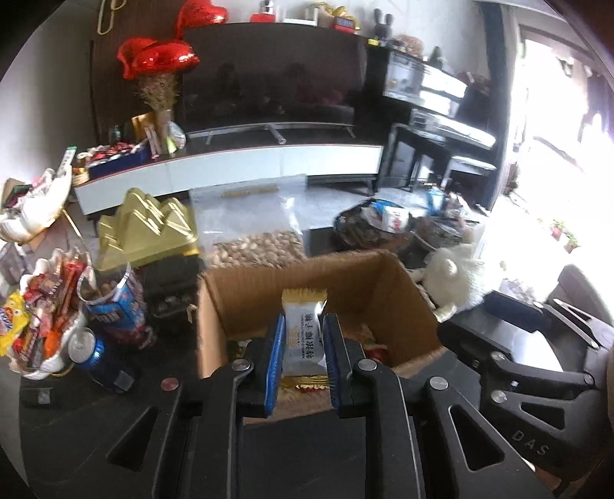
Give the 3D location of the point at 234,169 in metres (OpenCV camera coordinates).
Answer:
(-0.386, -0.506, 1.202)

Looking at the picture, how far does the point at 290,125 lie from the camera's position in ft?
4.566

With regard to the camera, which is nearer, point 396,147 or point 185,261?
point 185,261

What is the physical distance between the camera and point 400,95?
4.169ft

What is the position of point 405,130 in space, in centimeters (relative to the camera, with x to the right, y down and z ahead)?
(85.6, -110.1, 164.1)

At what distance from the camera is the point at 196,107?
1.096 m

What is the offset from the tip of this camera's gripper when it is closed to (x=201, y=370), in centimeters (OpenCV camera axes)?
(-8.3, 5.4, 3.4)

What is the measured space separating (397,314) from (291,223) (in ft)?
0.874

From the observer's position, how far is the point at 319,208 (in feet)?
4.551

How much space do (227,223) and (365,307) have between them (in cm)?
27.8

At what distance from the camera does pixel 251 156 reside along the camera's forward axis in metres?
1.179

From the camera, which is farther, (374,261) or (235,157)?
(235,157)

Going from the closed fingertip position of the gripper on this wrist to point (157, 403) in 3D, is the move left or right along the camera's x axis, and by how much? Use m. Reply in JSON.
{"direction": "left", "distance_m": 0.046}

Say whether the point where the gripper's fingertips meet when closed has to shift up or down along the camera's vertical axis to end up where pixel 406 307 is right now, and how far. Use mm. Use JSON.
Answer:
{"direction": "down", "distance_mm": 23}

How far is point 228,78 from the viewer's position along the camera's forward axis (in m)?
1.041

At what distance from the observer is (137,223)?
1.025ft

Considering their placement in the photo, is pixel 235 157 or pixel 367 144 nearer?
pixel 235 157

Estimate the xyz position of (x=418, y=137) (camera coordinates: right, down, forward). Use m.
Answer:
(0.916, -0.991, 1.541)

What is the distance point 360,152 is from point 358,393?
5.001ft

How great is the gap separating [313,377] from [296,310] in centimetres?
3.9

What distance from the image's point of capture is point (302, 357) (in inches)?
4.59

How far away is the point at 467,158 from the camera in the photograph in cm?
134.3

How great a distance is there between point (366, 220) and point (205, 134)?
1289 mm

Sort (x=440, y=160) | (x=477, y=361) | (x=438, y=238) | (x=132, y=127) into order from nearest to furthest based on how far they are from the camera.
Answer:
(x=477, y=361), (x=438, y=238), (x=132, y=127), (x=440, y=160)

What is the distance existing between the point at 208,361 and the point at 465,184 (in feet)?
8.223

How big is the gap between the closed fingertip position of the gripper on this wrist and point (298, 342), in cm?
1.4

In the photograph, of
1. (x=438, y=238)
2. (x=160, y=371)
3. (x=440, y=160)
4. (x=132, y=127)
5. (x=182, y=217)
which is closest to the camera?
(x=160, y=371)
